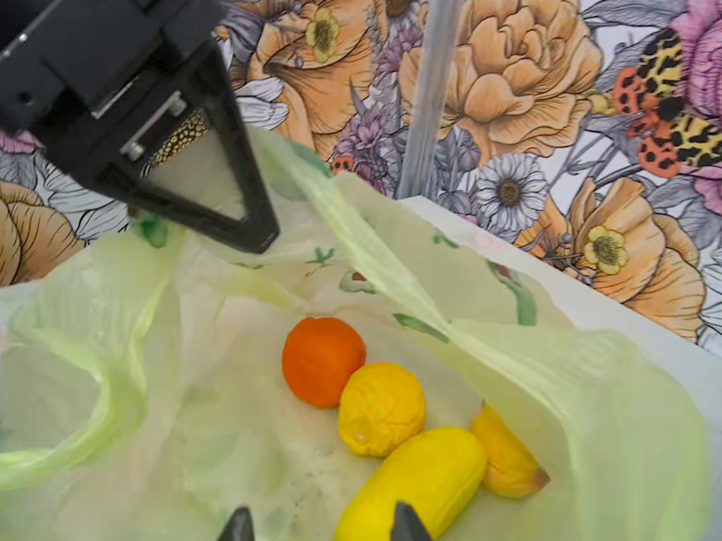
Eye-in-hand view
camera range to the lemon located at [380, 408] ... 0.324 meters
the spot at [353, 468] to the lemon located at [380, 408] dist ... 0.057 meters
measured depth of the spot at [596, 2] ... 0.585 meters
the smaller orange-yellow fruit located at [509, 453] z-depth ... 0.324 meters
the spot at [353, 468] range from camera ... 0.340 meters
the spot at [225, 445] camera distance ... 0.342 meters
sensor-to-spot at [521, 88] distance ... 0.686 meters
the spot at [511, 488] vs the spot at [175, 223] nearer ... The spot at [175, 223]
